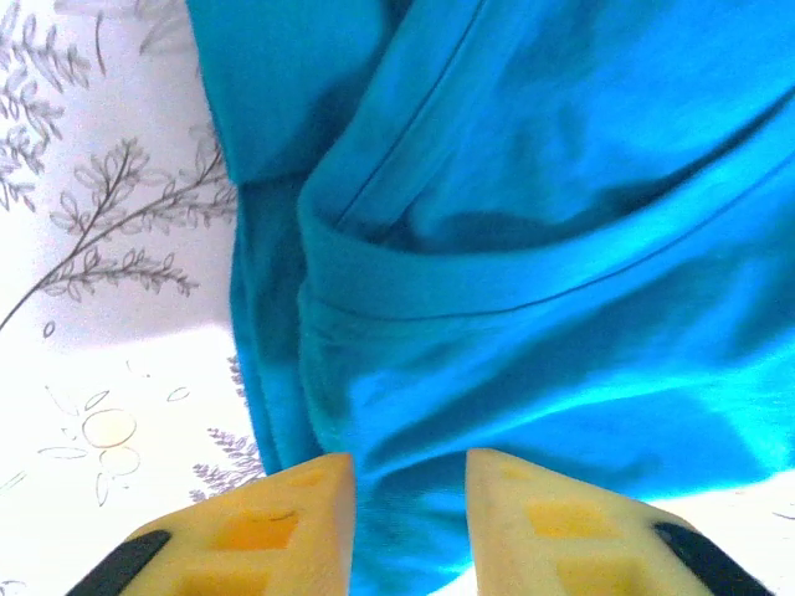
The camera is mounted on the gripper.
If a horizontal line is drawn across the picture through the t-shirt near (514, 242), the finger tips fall below it.
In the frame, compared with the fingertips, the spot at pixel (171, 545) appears lower.
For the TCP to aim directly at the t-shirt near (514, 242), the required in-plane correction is 0.026 meters right and 0.032 meters up.
